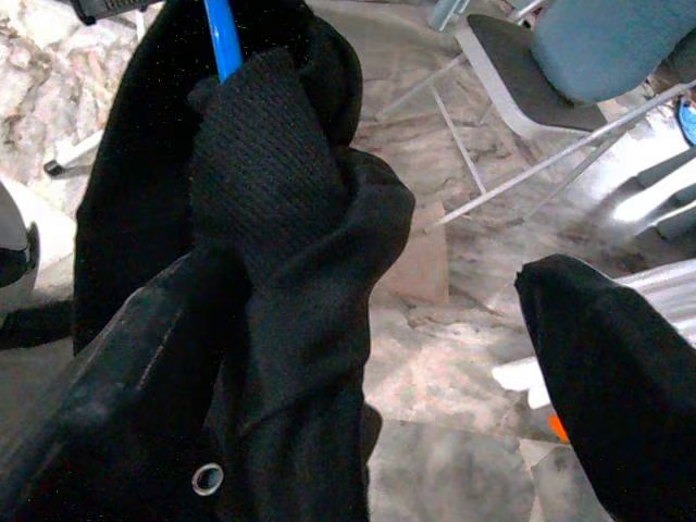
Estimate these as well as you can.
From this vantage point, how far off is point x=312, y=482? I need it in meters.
0.080 m

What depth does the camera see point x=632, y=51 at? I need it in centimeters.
89.4 cm

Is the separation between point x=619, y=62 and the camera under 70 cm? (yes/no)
no

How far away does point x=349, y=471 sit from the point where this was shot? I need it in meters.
0.085 m

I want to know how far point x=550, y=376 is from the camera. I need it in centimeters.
8.7 cm

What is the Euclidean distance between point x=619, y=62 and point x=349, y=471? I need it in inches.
42.7 in

